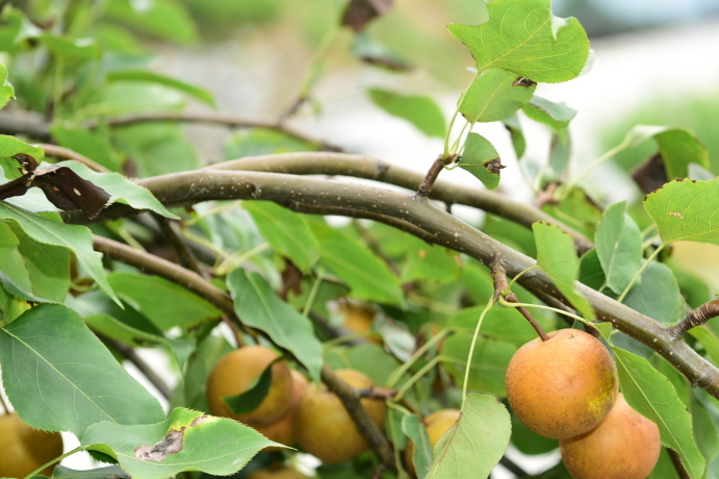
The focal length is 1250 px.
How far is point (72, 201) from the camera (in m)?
0.542
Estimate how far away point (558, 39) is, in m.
0.535
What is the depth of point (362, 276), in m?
0.733
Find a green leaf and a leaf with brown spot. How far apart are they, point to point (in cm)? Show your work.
Green leaf: pixel (176, 445), depth ≈ 53.3 cm
Leaf with brown spot: pixel (456, 472), depth ≈ 54.5 cm
Difference across the image ≈ 11.9 cm
Depth difference = 54.5 - 53.3 = 1.2 cm
Total distance = sqrt(difference across the image^2 + depth difference^2) = sqrt(11.9^2 + 1.2^2) = 12.0 cm
